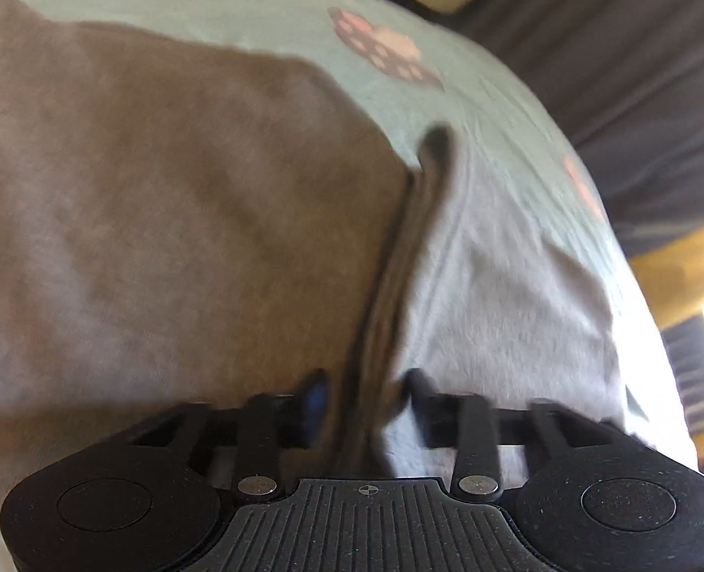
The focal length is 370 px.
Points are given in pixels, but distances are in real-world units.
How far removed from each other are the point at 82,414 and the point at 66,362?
2.0 cm

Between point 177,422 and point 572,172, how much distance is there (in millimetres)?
605

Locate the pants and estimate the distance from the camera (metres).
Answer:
(166, 231), 0.150 metres

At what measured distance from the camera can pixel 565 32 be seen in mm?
986

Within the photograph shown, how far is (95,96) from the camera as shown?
138 mm

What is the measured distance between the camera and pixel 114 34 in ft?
0.466

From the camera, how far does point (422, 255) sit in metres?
0.160

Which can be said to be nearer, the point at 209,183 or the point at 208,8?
the point at 209,183

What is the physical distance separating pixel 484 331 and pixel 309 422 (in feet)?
0.376

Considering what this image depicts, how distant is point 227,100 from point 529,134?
43.9 cm

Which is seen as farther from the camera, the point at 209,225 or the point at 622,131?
the point at 622,131

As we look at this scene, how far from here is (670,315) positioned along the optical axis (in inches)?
37.53

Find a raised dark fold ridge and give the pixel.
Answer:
[406, 246]

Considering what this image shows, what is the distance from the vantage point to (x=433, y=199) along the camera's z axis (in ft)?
0.576

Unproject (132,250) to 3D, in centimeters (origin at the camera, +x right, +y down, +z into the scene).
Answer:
(-9.3, -1.5, 14.0)

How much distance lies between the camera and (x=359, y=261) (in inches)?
7.45

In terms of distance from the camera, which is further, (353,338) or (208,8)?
(208,8)

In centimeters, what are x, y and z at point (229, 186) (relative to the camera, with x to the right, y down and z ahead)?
(-5.8, -4.7, 16.7)

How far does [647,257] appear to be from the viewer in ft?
3.264
